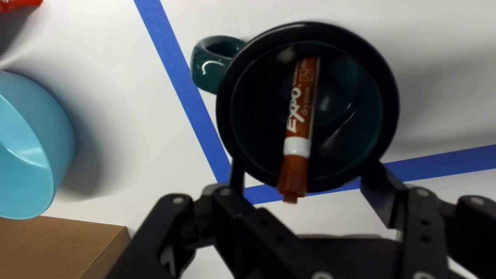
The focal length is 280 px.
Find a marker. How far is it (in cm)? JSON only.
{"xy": [298, 112], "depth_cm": 18.1}
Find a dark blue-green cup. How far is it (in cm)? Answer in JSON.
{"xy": [391, 104], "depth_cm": 14.8}
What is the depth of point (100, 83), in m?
0.289
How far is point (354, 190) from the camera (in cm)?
28.4
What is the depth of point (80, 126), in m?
0.321
